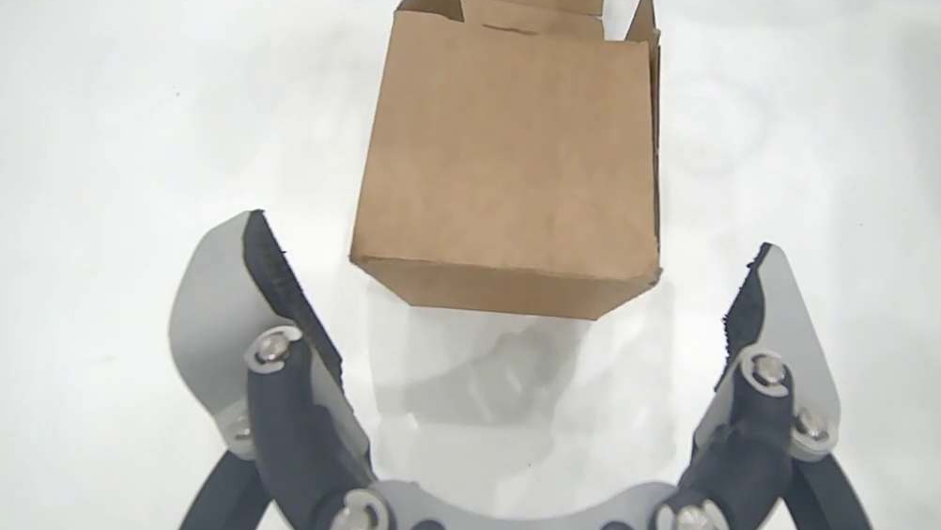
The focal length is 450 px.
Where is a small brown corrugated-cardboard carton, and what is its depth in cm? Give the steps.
Position in the image: (517, 166)
Edges: (372, 127), (659, 152)
Apparent size = √((659 − 372)² + (152 − 127)²) = 288 px
True size ≈ 8.1 cm
Depth = focal length × true size / apparent size = 450 × 8.1 / 288 = 12.7 cm
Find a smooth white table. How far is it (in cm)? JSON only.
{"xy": [189, 6], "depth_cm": 22.5}
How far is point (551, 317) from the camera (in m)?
0.191
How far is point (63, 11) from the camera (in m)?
0.218
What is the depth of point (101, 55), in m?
0.212
